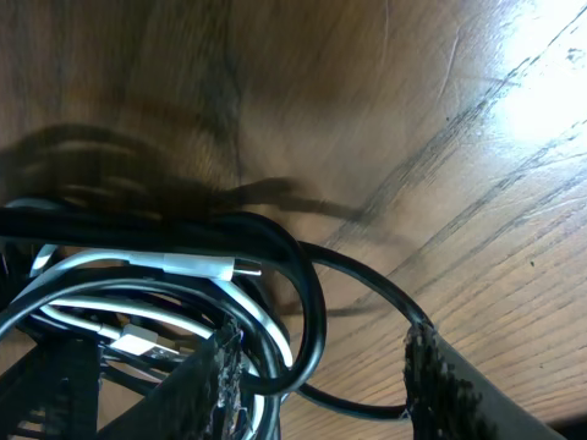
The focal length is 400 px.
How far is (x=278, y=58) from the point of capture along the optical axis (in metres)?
0.077

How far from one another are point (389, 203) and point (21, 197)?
0.111 m

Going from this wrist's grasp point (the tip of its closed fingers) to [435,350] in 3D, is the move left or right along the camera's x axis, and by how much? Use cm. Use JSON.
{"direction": "right", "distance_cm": 2.4}

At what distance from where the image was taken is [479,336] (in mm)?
130

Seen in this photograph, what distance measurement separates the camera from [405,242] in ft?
0.346

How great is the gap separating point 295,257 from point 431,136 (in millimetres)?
41

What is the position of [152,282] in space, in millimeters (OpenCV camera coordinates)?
(-36, 16, 105)

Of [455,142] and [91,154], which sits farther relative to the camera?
[91,154]

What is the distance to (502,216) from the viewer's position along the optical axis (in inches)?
3.63

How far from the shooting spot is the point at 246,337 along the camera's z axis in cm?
11.5

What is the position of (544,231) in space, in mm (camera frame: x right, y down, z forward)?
(61, 3, 93)

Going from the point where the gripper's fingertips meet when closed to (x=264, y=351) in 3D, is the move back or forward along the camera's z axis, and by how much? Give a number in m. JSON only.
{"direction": "forward", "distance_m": 0.019}

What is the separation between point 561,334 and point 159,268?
123mm

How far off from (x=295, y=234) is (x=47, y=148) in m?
0.070

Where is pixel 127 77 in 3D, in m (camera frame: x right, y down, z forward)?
(-0.035, -0.031, 0.087)

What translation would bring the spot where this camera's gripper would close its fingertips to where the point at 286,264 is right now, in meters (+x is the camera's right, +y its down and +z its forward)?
(-0.007, -0.024, 0.000)

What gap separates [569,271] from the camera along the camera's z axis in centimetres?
10.0

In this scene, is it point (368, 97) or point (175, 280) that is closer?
point (368, 97)

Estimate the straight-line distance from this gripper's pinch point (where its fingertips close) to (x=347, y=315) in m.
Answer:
0.044

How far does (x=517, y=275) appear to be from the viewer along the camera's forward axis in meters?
0.105

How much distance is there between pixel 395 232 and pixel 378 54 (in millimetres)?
48

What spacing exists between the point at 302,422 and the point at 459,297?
151mm

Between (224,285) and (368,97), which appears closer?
(368,97)

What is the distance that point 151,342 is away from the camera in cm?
15.2

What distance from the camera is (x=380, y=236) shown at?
4.15 inches
